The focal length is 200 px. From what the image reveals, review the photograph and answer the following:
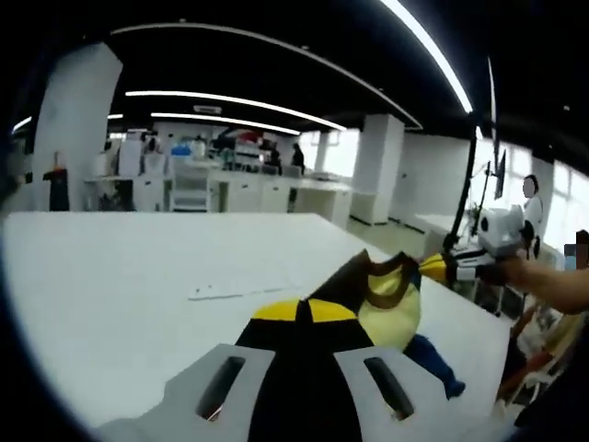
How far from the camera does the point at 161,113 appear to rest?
12.573ft

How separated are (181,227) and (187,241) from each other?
133 millimetres

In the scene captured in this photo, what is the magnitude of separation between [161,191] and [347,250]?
1995 millimetres

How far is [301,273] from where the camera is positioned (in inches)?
21.33

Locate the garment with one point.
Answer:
[386,299]

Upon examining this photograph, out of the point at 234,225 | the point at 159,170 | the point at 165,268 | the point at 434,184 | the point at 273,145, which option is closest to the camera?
the point at 165,268

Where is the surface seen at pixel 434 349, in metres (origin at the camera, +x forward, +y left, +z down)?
(0.246, -0.257, 0.258)

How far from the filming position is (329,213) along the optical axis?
316.4cm

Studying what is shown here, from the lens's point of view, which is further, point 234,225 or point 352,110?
point 352,110

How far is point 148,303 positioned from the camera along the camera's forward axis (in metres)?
0.279

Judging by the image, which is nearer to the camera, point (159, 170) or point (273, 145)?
point (159, 170)

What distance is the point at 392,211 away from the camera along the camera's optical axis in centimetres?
469.5

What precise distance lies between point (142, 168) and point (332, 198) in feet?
8.964

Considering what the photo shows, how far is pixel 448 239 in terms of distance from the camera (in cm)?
66.3

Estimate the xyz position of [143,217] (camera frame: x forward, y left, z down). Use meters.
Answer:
(0.662, 0.719, 0.005)

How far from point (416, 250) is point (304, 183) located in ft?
7.414

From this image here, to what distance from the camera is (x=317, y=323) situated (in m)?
0.083

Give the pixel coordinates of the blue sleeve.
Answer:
(433, 361)

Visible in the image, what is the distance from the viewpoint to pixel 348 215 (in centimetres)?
330.8
